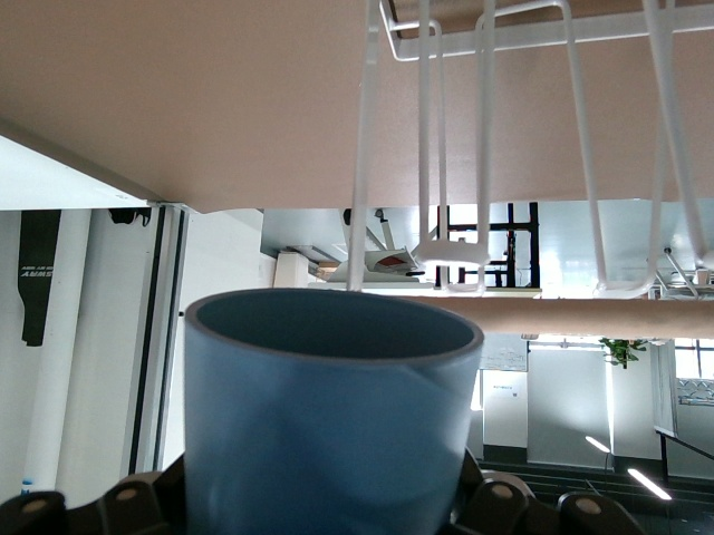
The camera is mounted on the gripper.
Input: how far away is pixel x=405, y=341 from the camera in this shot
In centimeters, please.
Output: 14.2 centimeters
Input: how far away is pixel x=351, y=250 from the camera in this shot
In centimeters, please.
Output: 17.9 centimeters
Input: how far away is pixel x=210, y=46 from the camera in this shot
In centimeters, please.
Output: 26.6 centimeters
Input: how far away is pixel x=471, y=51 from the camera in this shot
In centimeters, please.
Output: 24.6 centimeters
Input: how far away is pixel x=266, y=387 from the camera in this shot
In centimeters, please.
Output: 9.2 centimeters
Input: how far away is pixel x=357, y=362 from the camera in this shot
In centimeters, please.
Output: 9.0 centimeters
